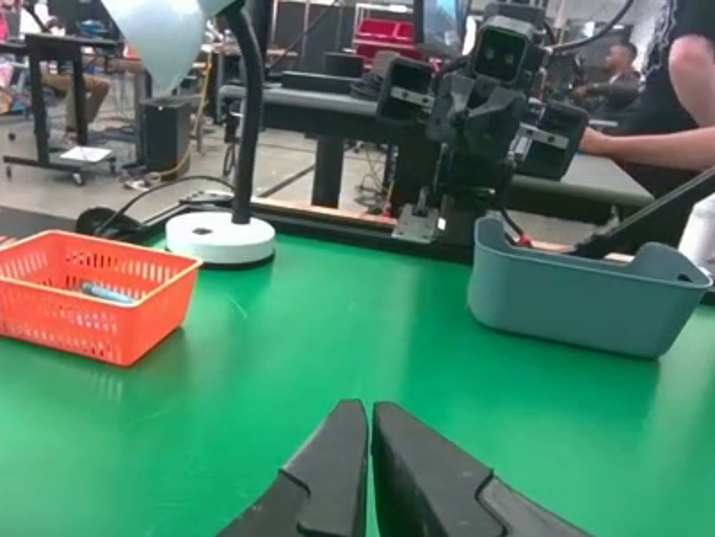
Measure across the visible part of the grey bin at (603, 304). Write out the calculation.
Physical size ≈ 19.0 cm
Edges: (471, 271), (694, 308)
Size in pixels = √((694 - 471)² + (308 - 271)²) = 226 px
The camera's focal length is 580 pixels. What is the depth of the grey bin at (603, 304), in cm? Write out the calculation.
Distance from the camera = focal length · physical size / size in pixels = 580 · 19.0 / 226 = 48.8 cm
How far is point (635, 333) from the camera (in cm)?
51.5
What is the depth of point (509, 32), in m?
0.515
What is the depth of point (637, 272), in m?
0.610
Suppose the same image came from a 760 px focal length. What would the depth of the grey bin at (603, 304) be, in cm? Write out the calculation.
Distance from the camera = focal length · physical size / size in pixels = 760 · 19.0 / 226 = 63.9 cm
